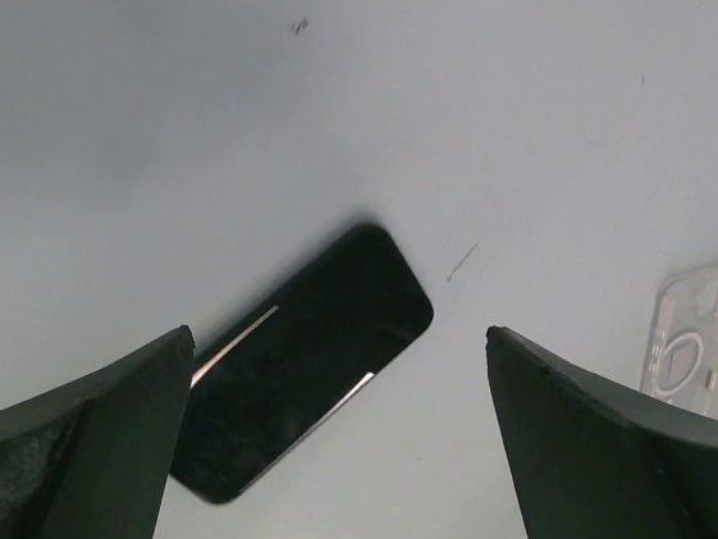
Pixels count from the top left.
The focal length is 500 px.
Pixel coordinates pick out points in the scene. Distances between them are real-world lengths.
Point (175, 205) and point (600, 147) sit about 23 centimeters from each other.
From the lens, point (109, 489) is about 9 centimeters away.
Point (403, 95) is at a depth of 22 centimeters.
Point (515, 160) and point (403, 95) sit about 7 centimeters from each other.
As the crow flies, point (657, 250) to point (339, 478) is 25 centimeters.
